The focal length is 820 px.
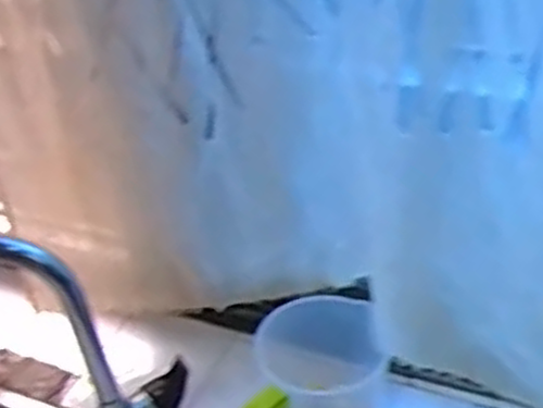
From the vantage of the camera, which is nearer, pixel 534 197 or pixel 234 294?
pixel 534 197

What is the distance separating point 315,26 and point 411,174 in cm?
15.7

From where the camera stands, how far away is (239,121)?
79.8 cm

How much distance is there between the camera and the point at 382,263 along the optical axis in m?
0.825

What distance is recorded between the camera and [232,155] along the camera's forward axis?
32.53 inches

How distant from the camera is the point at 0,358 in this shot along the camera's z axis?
975 mm

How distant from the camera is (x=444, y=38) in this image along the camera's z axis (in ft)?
2.170

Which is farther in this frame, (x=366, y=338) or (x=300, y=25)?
(x=366, y=338)

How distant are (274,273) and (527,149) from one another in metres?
0.333

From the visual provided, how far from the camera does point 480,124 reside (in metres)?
0.697

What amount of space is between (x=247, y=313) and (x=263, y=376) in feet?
0.374

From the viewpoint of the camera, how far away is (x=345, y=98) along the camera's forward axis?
751 millimetres

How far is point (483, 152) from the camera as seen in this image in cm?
71.0

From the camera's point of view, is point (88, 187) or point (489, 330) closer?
point (489, 330)

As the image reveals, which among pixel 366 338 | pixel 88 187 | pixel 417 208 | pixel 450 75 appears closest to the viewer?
pixel 450 75

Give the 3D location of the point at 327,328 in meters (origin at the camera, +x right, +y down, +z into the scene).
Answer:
(0.059, 0.130, 0.865)

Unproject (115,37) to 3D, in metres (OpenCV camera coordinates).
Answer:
(-0.153, -0.163, 0.803)

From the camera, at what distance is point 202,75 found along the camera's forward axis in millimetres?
743

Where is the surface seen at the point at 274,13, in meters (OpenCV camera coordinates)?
(0.002, -0.172, 0.743)

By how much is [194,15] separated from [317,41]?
0.114 metres

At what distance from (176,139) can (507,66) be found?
32.3 cm

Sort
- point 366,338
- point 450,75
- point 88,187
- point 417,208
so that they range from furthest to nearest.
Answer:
point 88,187, point 366,338, point 417,208, point 450,75

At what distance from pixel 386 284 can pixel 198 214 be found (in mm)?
215
